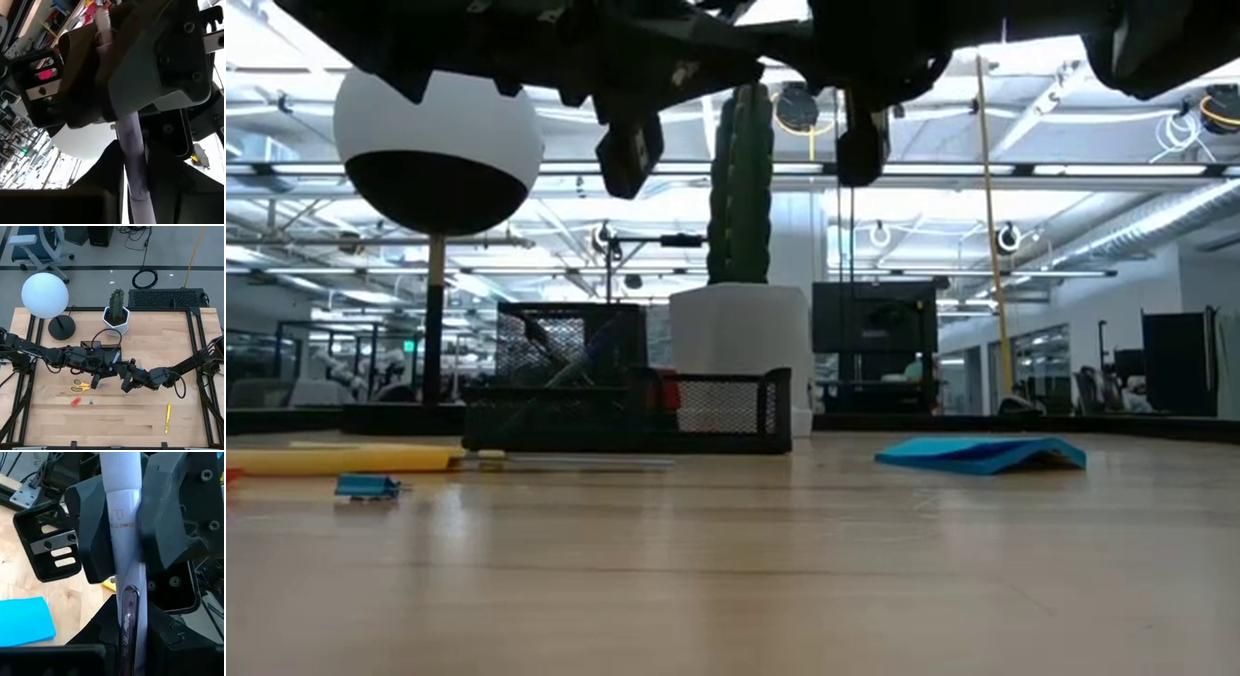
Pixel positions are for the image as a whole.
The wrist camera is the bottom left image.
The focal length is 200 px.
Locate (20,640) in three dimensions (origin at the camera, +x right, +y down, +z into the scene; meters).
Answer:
(-0.120, 0.101, 0.258)

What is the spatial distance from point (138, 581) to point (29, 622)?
0.260 meters

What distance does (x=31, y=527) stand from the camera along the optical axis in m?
0.155

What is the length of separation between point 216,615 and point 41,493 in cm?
263.6

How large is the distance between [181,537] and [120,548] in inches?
1.33

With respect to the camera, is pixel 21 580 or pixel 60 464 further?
pixel 60 464

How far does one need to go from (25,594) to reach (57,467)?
28.8 cm

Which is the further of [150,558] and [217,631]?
[217,631]

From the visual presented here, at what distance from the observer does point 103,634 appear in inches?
2.50

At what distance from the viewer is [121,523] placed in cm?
6.5

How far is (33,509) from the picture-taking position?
0.498 feet

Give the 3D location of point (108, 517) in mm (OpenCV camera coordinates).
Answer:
(-1, -16, 70)

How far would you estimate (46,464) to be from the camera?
0.442m

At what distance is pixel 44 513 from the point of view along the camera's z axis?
0.496ft

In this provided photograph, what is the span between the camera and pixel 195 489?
0.100 metres

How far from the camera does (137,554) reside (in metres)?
0.067
